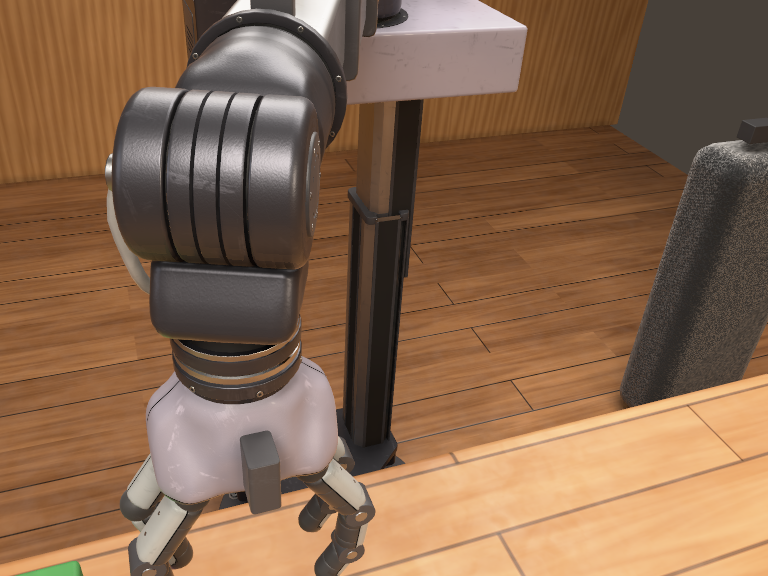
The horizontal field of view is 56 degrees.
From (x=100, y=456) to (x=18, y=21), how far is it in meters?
1.725

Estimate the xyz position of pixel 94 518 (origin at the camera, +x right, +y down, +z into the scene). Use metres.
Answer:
(-0.649, 0.517, 1.619)

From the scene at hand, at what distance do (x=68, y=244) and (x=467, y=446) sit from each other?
160.1cm

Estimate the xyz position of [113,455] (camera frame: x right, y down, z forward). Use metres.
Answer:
(-0.664, 0.411, 1.772)

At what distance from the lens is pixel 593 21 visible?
344.1 centimetres

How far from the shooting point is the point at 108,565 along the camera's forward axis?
0.705 meters

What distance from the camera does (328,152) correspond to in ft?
10.918

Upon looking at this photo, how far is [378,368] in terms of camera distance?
151.0 centimetres

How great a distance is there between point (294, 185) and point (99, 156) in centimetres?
298.5

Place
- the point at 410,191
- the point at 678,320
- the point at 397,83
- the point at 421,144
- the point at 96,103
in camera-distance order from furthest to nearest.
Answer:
the point at 421,144
the point at 96,103
the point at 678,320
the point at 410,191
the point at 397,83

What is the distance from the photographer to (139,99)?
26.6 centimetres

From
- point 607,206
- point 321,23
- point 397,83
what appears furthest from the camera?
point 607,206

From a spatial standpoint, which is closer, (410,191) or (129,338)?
(410,191)

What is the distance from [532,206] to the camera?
9.835 ft

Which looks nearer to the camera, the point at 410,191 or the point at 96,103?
the point at 410,191

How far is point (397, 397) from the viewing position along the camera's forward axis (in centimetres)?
200.1

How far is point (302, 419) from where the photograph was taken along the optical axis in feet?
1.142

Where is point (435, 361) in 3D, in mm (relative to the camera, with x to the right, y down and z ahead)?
(153, 218, 2138)

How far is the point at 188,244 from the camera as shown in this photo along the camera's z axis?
10.67 inches

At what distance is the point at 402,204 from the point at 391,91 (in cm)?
39.4

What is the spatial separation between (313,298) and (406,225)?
1.077 metres

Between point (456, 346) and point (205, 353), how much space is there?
6.301ft

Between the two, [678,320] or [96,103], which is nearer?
[678,320]
